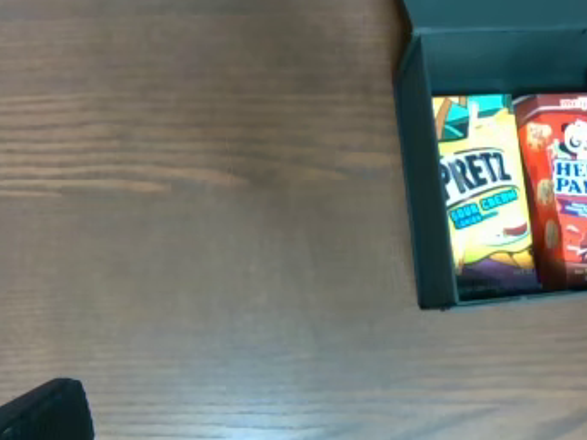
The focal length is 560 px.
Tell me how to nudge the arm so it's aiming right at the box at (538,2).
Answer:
14.1 centimeters right, 3.4 centimeters up
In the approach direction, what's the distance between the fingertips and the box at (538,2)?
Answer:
34.9 centimeters
